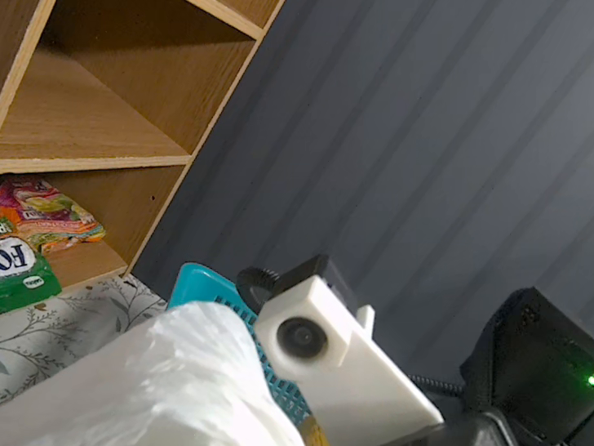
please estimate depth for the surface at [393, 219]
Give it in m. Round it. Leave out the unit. 0.69
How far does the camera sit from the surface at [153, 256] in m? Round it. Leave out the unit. 0.75
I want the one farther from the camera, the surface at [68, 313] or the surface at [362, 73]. surface at [362, 73]
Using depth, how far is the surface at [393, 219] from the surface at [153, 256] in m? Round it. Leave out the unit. 0.33
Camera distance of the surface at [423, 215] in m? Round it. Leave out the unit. 0.68
